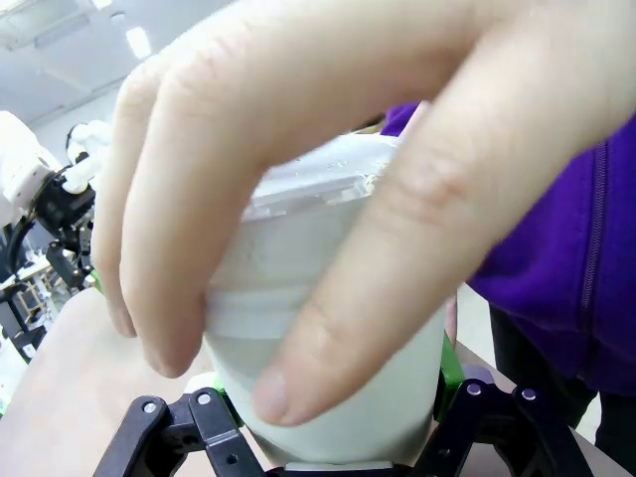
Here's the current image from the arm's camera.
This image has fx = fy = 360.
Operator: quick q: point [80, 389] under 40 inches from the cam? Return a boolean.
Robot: true
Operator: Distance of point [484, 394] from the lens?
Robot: 91 millimeters
